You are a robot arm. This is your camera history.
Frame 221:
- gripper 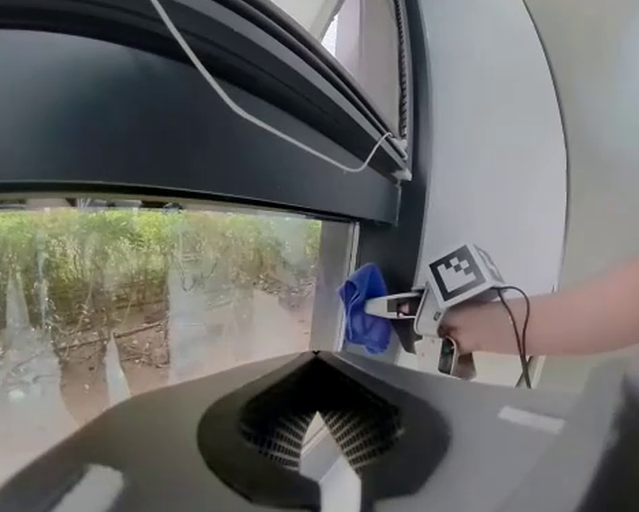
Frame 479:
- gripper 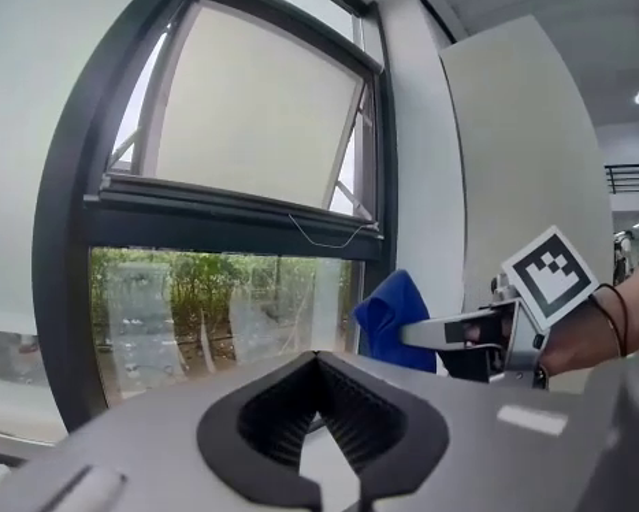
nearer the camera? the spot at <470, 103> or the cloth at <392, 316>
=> The cloth at <392, 316>
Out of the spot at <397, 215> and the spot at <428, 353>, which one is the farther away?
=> The spot at <397, 215>
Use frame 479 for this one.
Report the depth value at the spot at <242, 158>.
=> 665 mm
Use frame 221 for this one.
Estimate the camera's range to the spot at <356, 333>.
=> 330 mm
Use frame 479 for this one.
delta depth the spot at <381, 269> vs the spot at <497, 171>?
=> 298 mm
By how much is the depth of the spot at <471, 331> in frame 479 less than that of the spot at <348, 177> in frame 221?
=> 47 mm
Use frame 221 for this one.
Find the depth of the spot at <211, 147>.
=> 93 mm
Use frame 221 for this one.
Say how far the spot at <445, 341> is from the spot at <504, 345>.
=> 70 mm
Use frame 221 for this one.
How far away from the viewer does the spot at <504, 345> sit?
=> 179 mm
